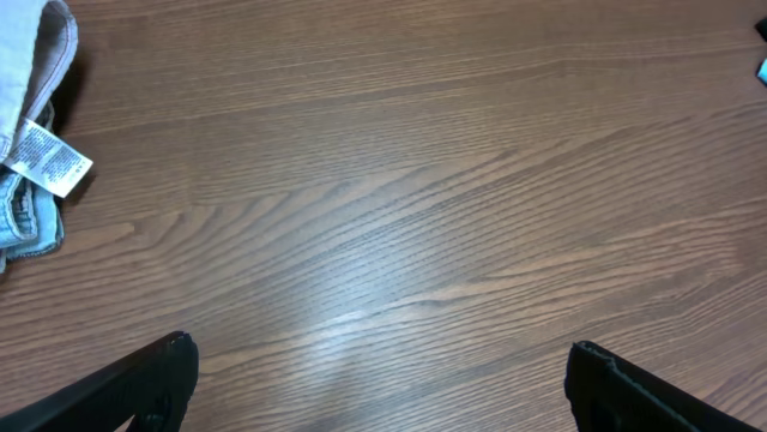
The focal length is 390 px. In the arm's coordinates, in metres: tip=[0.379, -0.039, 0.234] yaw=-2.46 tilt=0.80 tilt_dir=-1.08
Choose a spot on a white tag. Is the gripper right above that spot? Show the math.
White tag: pixel (43, 160)
Spot straight below the gripper: (323, 351)
Gap right in the image ~ -0.215 m
Gap up in the image ~ 0.130 m
Image right, in the arm's axes = (cos(yaw), sin(yaw)) = (cos(-2.46), sin(-2.46)) = (-0.777, -0.630)
Image up, in the arm's axes = (-sin(yaw), cos(yaw)) = (0.630, -0.777)
Move = gap right * image right + gap up * image up = -0.215 * (-0.777, -0.630) + 0.130 * (0.630, -0.777) = (0.249, 0.034) m
New position = tip + move = (0.379, -0.039) + (0.249, 0.034) = (0.628, -0.005) m
Distance to move = sqrt(0.249**2 + 0.034**2) = 0.251 m
Lined up (within 0.02 m)? 0.251 >= 0.02, so no
